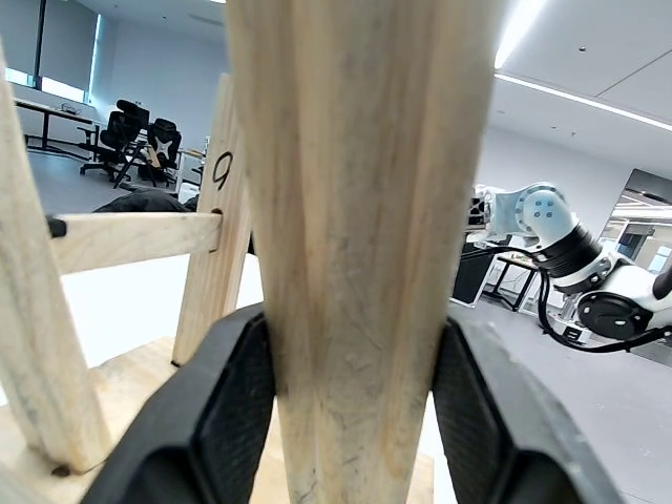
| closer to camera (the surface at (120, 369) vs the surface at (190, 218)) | The surface at (190, 218). |
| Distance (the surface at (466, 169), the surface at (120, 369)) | 29.3 cm. |
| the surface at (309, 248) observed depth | 6.8 cm. |
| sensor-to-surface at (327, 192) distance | 6.3 cm. |
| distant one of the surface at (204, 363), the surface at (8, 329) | The surface at (8, 329). |
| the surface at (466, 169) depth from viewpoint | 6.2 cm. |
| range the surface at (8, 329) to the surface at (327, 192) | 14.5 cm. |
